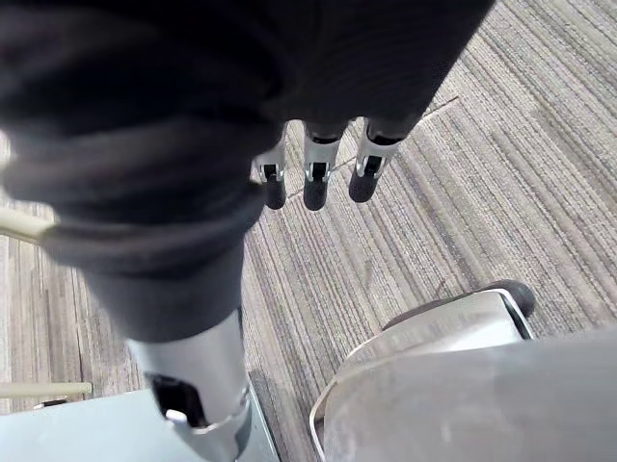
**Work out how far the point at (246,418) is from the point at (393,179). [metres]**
0.465 m

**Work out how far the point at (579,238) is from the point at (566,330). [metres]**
0.124 m

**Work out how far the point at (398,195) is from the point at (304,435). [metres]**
0.415 m

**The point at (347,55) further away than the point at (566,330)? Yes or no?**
No

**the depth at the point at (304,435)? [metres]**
0.454 m

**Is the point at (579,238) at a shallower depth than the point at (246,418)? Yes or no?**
No

